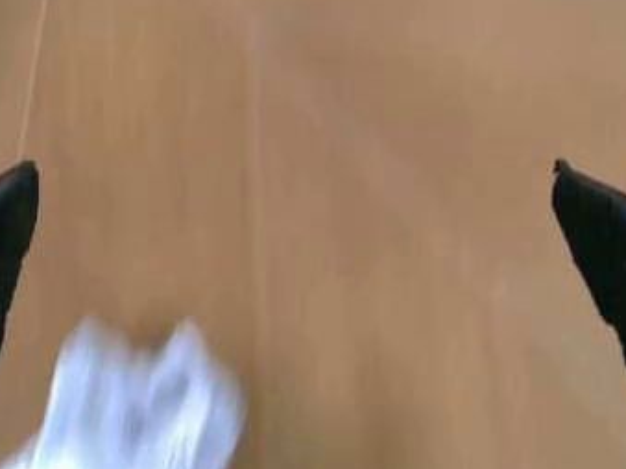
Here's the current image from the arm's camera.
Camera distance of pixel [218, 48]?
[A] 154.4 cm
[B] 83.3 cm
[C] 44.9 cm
[C]
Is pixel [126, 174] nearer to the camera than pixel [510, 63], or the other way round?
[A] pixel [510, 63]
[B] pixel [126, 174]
[B]
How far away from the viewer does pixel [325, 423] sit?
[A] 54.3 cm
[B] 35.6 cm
[B]
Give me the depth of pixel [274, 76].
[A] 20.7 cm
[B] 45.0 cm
[B]
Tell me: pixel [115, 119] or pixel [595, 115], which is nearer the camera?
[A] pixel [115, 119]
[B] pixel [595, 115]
[A]
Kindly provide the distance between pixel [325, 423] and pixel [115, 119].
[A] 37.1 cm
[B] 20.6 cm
[B]
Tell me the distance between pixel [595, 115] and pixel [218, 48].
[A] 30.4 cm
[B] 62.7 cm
[A]
